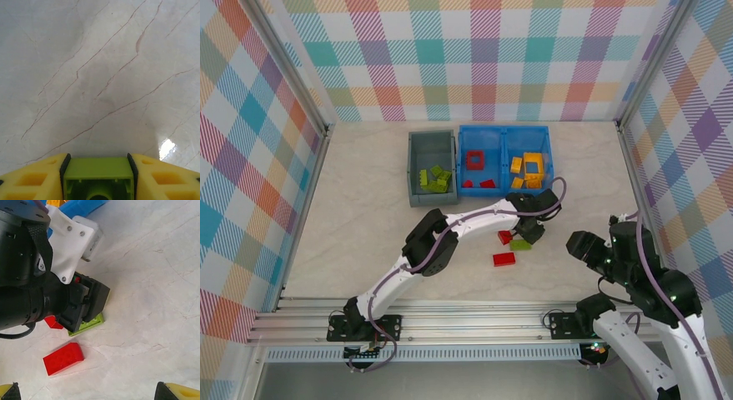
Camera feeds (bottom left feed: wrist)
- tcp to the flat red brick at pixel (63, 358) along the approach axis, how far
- 21.4 centimetres or so.
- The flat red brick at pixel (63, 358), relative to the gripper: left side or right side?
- I'd say left.
